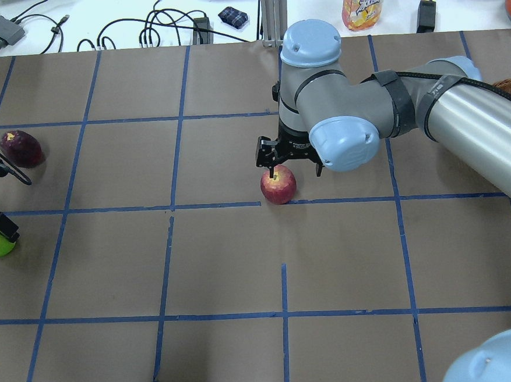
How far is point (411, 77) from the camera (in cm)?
49.6
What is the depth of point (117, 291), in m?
0.826
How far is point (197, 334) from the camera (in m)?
0.776
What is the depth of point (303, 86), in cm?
51.8
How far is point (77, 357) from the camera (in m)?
0.773
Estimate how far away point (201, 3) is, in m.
1.275
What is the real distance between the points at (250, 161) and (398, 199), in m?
0.339
